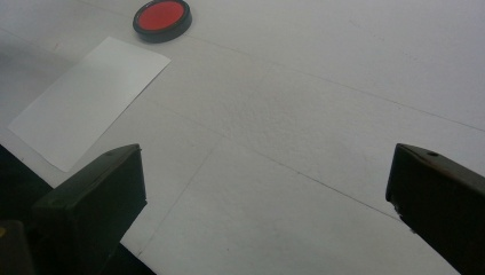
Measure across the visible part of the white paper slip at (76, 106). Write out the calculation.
Real span ≈ 14.4 cm
Edge pixels: (36, 150), (132, 46)
Span in the image = √((132 - 36)² + (150 - 46)²) = 142 px
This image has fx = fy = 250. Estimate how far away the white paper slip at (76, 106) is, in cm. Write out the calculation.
Depth = focal length · real span / span in the image = 250 · 14.4 / 142 = 25.4 cm
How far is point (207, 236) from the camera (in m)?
0.17
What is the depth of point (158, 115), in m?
0.23
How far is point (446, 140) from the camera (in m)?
0.18
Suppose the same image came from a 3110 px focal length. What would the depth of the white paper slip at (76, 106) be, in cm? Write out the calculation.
Depth = focal length · real span / span in the image = 3110 · 14.4 / 142 = 315.4 cm
